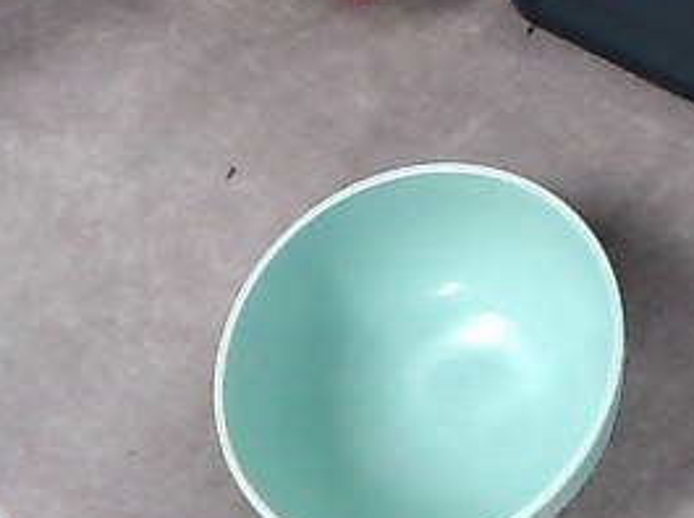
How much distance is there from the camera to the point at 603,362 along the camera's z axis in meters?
0.313

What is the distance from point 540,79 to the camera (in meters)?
0.414

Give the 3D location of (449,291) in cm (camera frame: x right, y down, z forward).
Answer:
(3.2, 1.0, 36.9)

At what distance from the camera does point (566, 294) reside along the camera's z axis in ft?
1.116

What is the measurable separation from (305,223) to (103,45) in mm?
201

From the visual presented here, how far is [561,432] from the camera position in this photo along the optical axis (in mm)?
343

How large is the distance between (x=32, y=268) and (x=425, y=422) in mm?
187

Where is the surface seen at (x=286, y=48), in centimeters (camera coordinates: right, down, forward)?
(-2.3, -8.1, 46.7)

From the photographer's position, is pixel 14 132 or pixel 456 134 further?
pixel 14 132

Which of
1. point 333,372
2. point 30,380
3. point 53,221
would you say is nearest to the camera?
point 333,372

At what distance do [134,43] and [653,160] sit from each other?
229 millimetres

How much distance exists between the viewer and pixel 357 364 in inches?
14.65

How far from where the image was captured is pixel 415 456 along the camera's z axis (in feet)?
1.192

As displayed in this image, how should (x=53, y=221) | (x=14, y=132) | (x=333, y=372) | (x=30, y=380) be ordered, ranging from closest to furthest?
(x=333, y=372)
(x=30, y=380)
(x=53, y=221)
(x=14, y=132)

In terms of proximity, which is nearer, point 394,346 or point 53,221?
point 394,346

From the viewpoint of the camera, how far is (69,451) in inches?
16.73

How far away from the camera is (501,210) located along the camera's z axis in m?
0.341

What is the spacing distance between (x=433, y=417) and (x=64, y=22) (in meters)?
0.265

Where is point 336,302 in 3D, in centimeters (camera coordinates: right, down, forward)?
(-0.3, 1.3, 36.3)

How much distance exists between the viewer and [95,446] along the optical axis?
421mm

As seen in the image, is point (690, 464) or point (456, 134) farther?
point (456, 134)

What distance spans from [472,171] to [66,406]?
187 millimetres

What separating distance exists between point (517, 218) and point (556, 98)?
0.084 m
